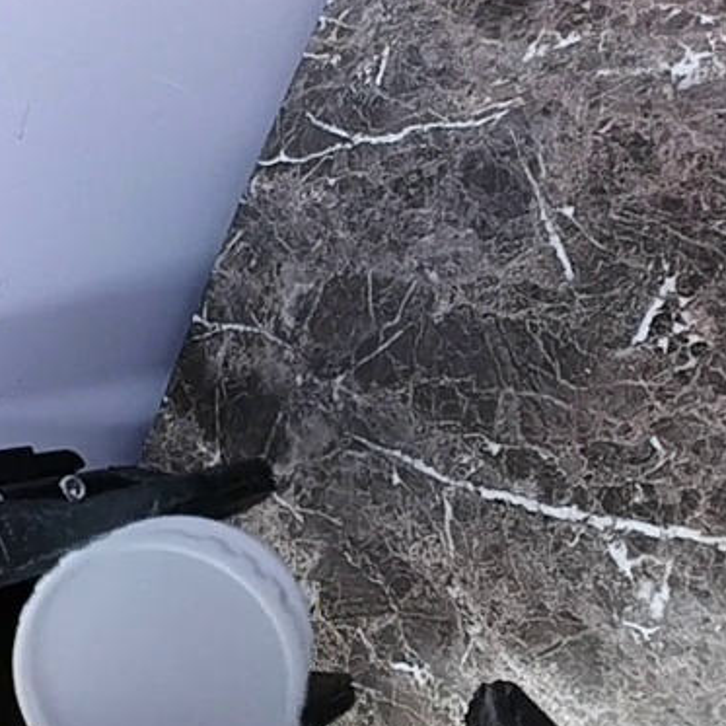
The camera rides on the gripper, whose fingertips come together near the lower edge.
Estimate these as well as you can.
How far are you from the cap at (x=162, y=660)? Measure from the fingertips.
0.045 m
